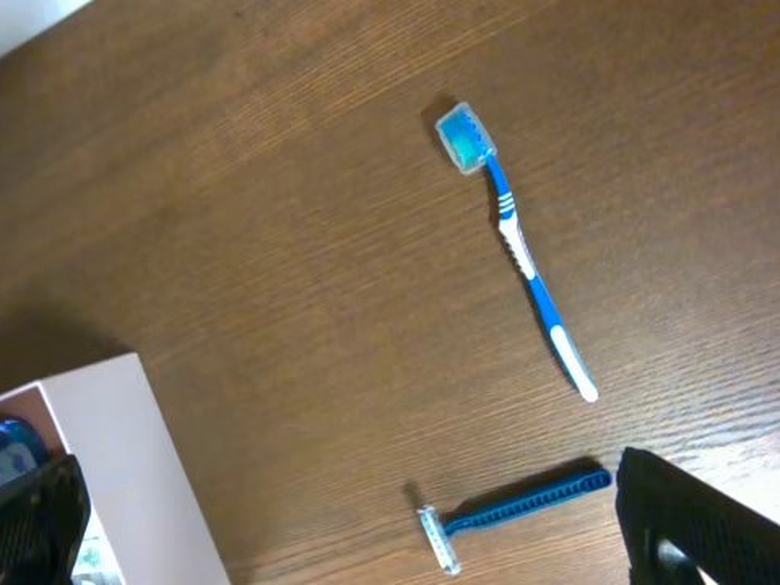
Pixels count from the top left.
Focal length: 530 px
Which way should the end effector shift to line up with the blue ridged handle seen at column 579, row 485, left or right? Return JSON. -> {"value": "right"}
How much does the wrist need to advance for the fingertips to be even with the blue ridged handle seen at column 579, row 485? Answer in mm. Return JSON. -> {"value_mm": 164}
